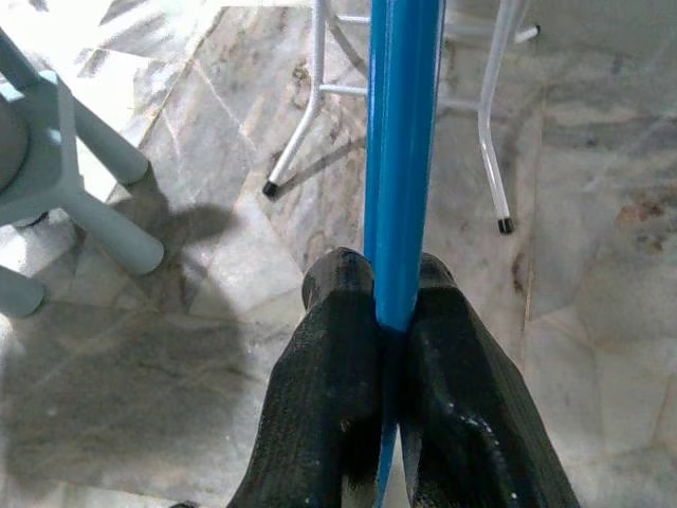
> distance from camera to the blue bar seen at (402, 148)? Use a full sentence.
From where the picture was taken, the blue bar seen at (402, 148) is about 60 millimeters away.
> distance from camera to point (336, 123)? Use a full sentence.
From where the picture was taken, point (336, 123) is about 1019 millimeters away.
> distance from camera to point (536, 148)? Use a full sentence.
From where the picture was taken, point (536, 148) is about 930 millimeters away.
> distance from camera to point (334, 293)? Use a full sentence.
From where the picture was taken, point (334, 293) is about 70 millimeters away.
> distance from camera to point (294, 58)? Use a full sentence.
From where the picture was taken, point (294, 58) is about 1134 millimeters away.
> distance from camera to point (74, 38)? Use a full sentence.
From where the picture was taken, point (74, 38) is about 1272 millimeters away.
